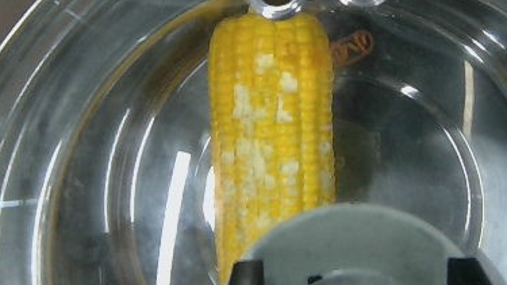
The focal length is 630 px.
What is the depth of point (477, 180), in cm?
28.3
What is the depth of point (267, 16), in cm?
23.1
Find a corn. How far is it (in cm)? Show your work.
Pixel: (271, 66)
Endpoints: (213, 149), (332, 144)
Size in the image = sqrt((332 - 213)^2 + (149 - 144)^2) = 119 px
Real size ≈ 4.7 cm
Depth = focal length * real size / size in the image = 630 * 4.7 / 119 = 24.9 cm
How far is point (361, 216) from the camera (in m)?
0.156
